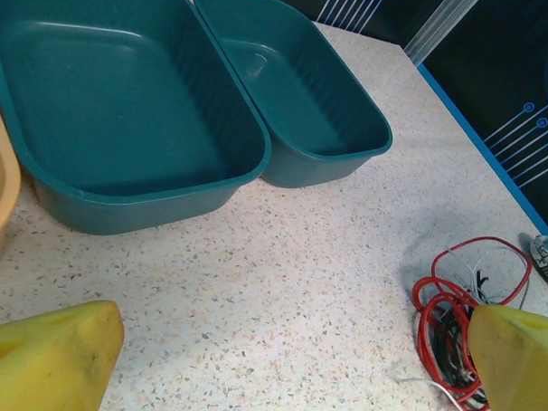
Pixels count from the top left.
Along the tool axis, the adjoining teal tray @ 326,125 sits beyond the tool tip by 0.36 m.
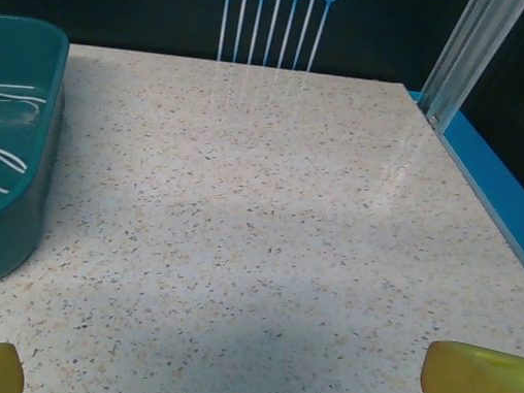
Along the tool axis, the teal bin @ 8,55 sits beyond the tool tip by 0.31 m.
